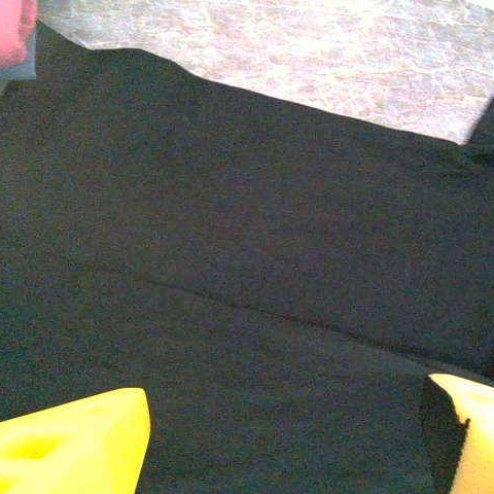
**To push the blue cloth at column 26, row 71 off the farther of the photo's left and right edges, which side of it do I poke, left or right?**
Left.

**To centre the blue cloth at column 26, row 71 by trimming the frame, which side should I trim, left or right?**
Right.

